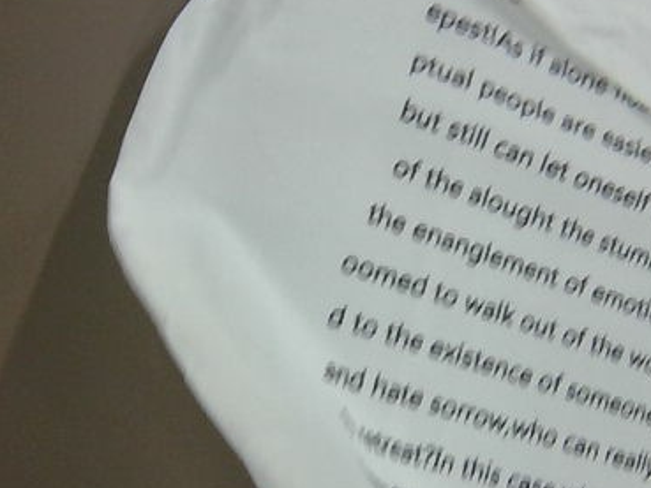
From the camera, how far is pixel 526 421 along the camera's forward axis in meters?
0.311

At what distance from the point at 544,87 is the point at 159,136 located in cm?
15.1

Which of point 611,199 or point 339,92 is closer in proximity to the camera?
point 339,92

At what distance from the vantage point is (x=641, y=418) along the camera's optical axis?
32.3cm

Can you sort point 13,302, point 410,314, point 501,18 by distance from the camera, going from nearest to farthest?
point 13,302 < point 410,314 < point 501,18

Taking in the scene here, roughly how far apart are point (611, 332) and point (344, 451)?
12.2 cm

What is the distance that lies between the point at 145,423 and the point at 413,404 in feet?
0.317

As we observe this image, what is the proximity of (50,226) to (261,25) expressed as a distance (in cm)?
10.6

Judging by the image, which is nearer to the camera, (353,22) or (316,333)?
(316,333)

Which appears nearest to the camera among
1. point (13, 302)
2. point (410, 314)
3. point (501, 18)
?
point (13, 302)

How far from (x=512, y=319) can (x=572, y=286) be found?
0.029 meters

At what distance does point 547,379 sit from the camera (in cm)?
31.5

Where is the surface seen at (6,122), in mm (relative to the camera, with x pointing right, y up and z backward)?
(-111, 42, -285)

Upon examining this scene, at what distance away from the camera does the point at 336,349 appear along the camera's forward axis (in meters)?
0.295

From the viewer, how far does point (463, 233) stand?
1.027 ft

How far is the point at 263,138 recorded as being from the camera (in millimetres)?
301

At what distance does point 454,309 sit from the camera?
1.012 ft

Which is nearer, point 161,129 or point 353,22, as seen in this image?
point 161,129

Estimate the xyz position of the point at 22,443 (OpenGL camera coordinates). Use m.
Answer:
(-0.103, -0.068, -0.274)

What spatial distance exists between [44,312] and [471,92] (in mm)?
178

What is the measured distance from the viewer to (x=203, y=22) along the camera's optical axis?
298 millimetres

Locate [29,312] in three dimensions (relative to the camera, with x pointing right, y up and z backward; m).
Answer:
(-0.102, -0.024, -0.279)

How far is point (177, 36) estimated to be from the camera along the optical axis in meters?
0.295
